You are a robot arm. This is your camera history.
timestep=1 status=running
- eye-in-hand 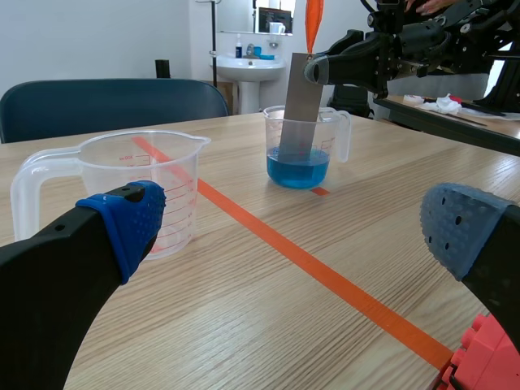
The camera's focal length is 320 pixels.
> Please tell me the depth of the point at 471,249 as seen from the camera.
Around 8.5 cm.
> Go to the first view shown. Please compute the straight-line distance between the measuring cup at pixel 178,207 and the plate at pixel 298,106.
~19.5 cm
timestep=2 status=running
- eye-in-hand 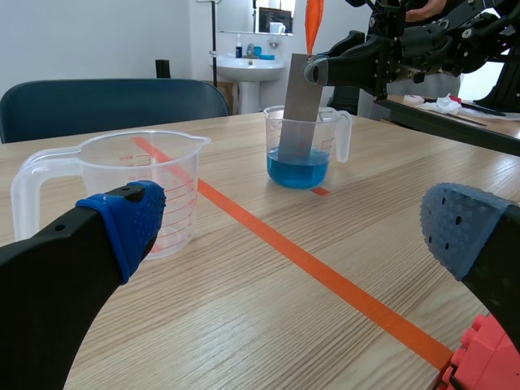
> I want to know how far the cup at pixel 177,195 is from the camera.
That's 23.8 cm.
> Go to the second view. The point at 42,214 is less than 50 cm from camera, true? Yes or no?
yes
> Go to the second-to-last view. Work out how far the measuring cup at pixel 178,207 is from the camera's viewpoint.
24.6 cm.
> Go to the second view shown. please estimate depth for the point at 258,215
Depth: 33.5 cm.
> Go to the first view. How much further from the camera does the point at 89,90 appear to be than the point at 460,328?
About 41.8 cm.
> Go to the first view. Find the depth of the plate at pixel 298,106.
It's 36.5 cm away.
